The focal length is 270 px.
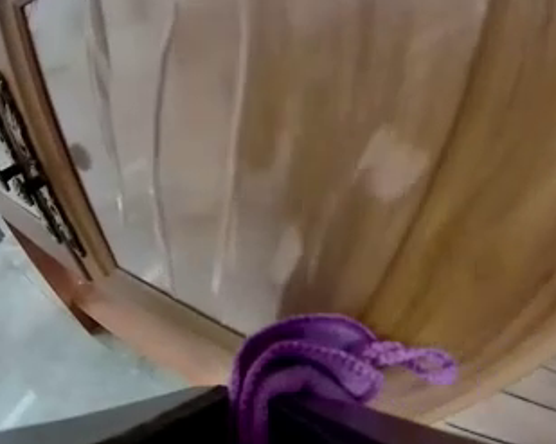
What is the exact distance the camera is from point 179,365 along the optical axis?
1.419ft

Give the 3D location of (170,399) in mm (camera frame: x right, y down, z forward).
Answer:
(-36, 61, 77)

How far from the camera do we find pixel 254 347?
0.329ft

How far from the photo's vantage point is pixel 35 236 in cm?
26.3

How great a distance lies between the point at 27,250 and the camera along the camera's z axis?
0.382 m

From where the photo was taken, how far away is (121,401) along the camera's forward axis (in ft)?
1.512

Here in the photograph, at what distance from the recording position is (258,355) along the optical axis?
9.9 cm

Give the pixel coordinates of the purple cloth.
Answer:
[292,369]

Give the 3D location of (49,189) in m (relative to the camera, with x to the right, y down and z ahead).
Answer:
(-0.168, -0.029, 0.163)

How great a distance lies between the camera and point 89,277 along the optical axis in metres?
0.226

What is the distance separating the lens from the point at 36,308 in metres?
0.593

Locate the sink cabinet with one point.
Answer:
(265, 103)

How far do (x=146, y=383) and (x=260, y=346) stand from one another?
58.1cm
